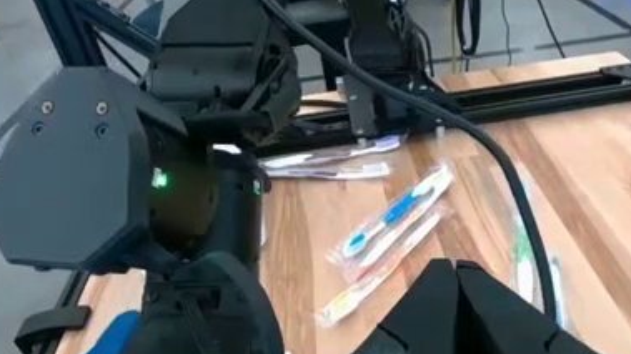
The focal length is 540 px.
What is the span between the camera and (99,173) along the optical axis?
212mm

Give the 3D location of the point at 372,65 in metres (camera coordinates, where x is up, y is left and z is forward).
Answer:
(0.139, -0.073, 0.678)

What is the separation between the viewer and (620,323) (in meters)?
0.416

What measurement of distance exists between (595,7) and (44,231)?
160.62 inches

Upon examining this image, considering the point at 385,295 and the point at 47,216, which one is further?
the point at 385,295

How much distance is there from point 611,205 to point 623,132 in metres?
0.166

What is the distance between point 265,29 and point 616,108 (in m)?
0.609

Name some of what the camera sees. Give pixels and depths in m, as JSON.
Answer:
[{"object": "loose toothbrushes", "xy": [395, 221], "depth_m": 0.583}]

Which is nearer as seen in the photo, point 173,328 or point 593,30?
point 173,328

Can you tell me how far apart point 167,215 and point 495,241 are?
384 mm

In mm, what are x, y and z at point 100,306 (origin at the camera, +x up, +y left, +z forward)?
(-127, 205, 560)

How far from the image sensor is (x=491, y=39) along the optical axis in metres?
3.241

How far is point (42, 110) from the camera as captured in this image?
0.225 m

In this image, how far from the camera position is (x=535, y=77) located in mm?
824

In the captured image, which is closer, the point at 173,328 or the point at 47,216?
the point at 47,216

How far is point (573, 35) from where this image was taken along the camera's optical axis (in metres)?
3.163

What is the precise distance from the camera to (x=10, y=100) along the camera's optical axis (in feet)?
10.974

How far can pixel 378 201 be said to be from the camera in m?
0.623
